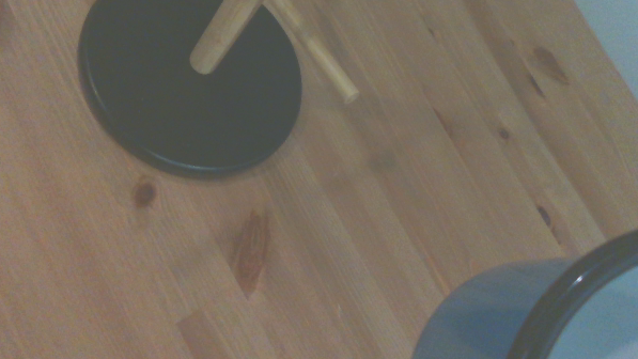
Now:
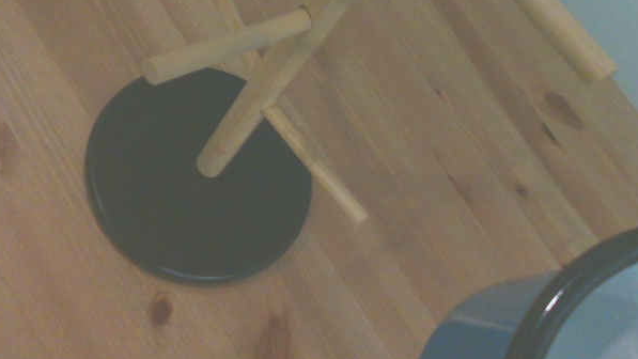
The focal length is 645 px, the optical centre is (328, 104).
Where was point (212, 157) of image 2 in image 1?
[206, 49]
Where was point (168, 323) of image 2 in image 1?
[151, 206]
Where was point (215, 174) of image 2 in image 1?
[207, 71]
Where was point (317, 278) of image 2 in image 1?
[300, 185]
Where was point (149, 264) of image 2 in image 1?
[136, 146]
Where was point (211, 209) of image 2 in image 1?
[201, 104]
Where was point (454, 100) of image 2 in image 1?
[446, 41]
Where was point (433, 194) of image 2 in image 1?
[419, 125]
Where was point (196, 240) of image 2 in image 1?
[184, 131]
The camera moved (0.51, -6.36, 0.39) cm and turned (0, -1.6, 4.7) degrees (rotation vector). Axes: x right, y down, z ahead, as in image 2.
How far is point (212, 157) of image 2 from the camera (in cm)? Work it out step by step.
In image 1: (206, 49)
Lens distortion: small
Corrected for the turn = (206, 49) rotated by (0, 1.6, -4.7) degrees = (220, 59)
Disparity in y = 59 − 157 = -98 px
Pixels from centre = 59 − 104 = -45 px
Depth = (focal length × move down − pixels from centre × move ahead) ÷ disparity = (645 × (-6.36) − (-45) × 0.39) ÷ (-98) = (-4102.2 − (-17.55)) ÷ (-98) = -4084.65 ÷ (-98) = 41.7 cm
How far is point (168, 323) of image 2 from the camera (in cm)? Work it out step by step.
In image 1: (151, 206)
Lens distortion: small
Corrected for the turn = (151, 206) rotated by (0, 1.6, -4.7) degrees = (179, 219)
Disparity in y = 219 − 323 = -104 px
Pixels from centre = 219 − 104 = 115 px
Depth = (focal length × move down − pixels from centre × move ahead) ÷ disparity = (645 × (-6.36) − 115 × 0.39) ÷ (-104) = (-4102.2 − 44.85) ÷ (-104) = -4147.05 ÷ (-104) = 39.9 cm
